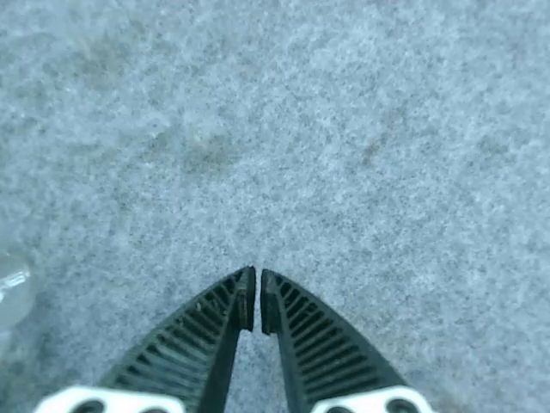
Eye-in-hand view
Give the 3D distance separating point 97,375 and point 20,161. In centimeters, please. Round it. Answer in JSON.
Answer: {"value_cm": 8}
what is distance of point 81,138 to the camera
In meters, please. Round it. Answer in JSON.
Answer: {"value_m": 0.15}
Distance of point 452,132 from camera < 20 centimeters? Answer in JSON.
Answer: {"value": true}
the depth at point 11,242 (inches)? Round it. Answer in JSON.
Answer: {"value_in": 6}
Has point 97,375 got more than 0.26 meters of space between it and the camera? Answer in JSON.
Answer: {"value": false}
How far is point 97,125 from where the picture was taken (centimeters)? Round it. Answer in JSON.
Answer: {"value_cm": 15}
